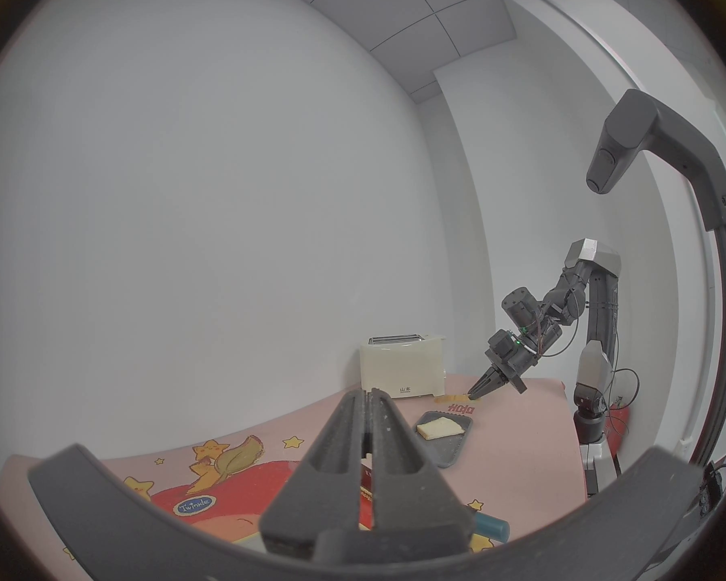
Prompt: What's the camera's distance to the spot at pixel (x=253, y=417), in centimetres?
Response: About 40.6 centimetres.

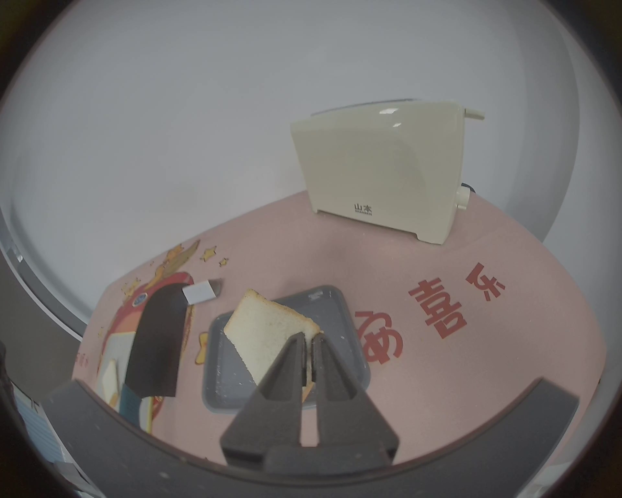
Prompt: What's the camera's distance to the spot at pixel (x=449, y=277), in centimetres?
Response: About 14.9 centimetres.

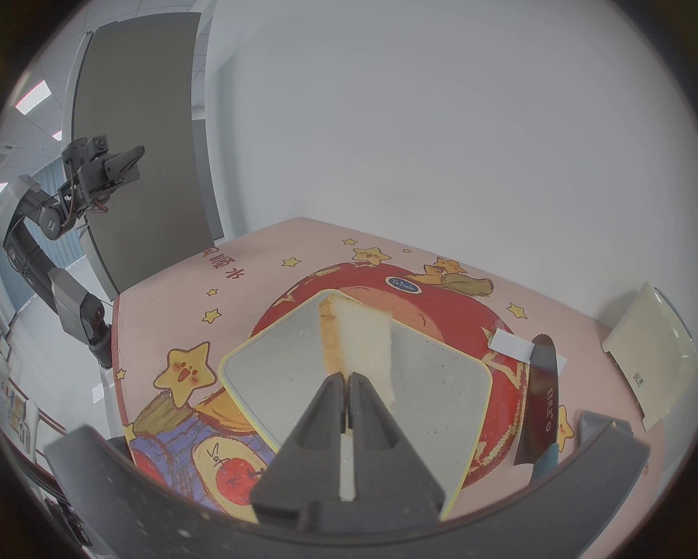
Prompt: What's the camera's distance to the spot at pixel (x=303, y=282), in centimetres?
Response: About 30.8 centimetres.

